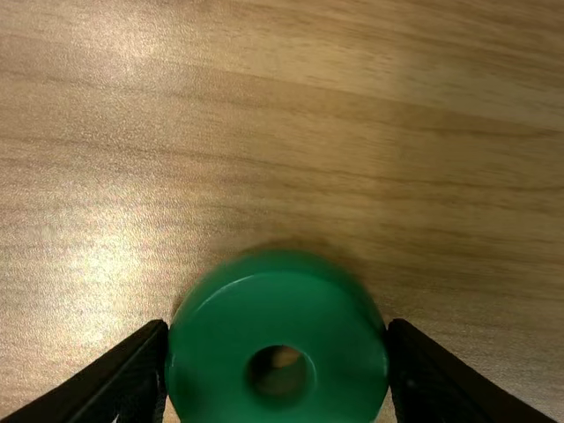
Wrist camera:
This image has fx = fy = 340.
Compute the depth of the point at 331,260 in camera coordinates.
3.9 inches
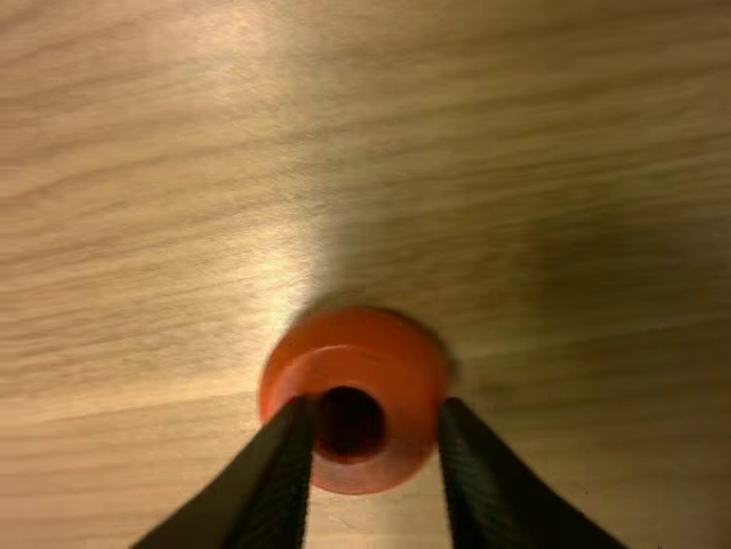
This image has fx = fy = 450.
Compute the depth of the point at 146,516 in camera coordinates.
5.2 inches
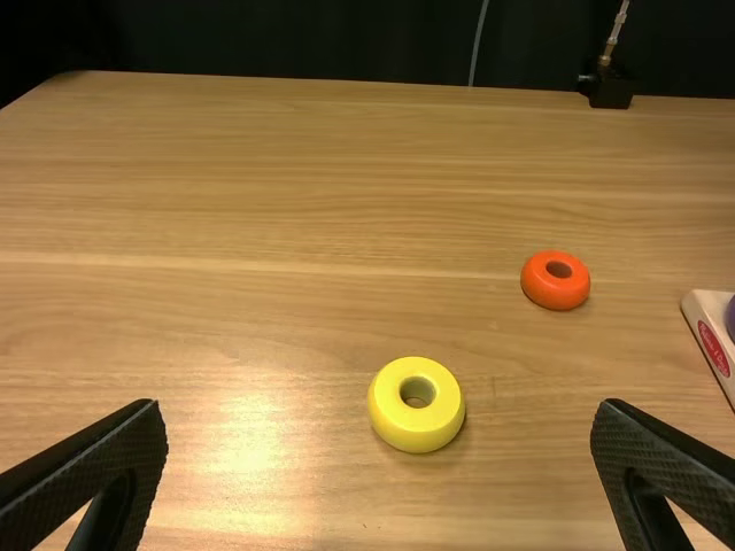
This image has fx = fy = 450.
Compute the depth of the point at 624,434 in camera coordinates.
2.8 inches
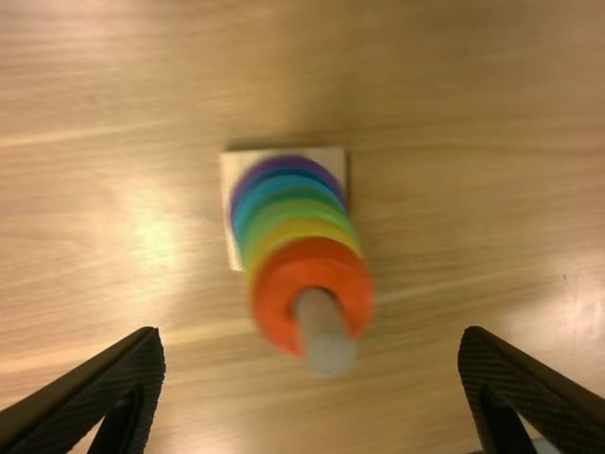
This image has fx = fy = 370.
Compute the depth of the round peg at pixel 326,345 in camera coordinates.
4.0 inches
